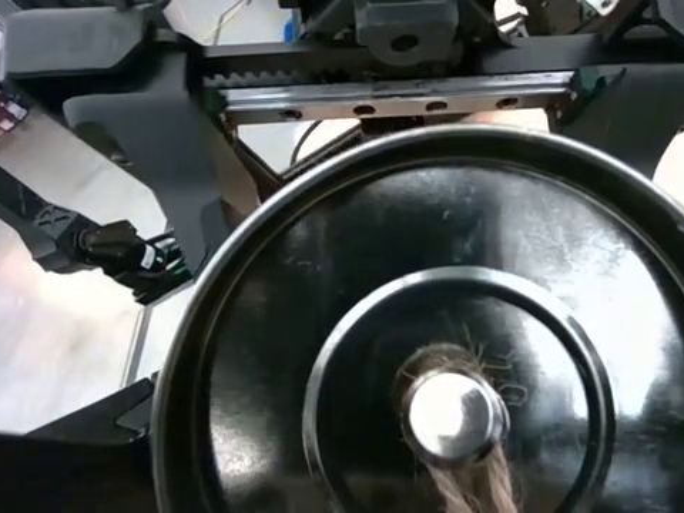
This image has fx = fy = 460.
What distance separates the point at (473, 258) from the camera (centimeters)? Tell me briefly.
Roughly 6.6 centimetres from the viewpoint.

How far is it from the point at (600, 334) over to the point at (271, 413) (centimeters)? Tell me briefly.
Best guess: 4.8 centimetres.

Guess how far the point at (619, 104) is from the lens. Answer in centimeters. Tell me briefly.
Around 10.7 centimetres.

